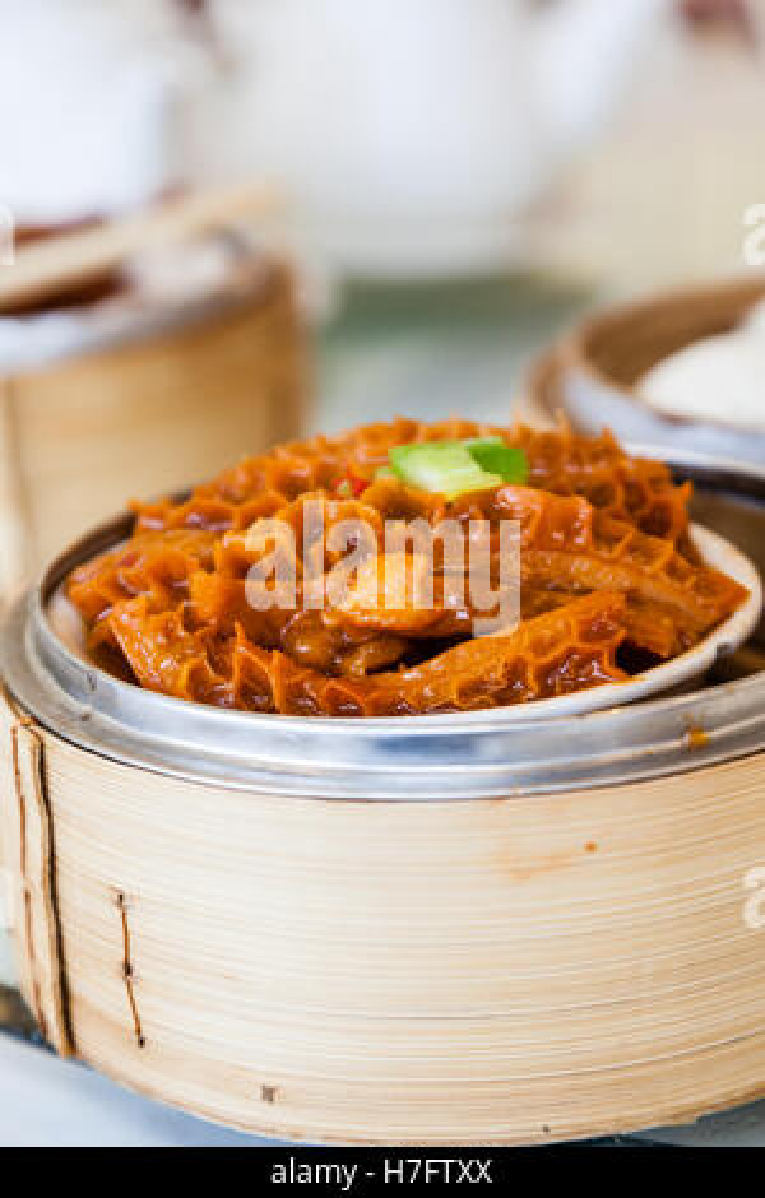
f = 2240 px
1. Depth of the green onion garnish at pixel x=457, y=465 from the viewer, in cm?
43.0 cm
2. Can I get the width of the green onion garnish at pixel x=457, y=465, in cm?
1.0 cm
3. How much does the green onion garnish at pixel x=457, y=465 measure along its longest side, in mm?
26 mm
